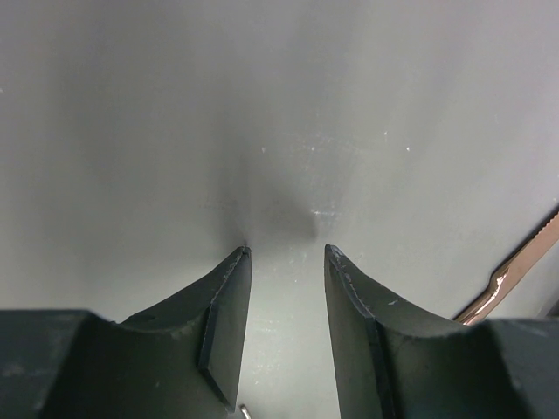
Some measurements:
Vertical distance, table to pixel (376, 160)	0.000 m
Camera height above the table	0.124 m
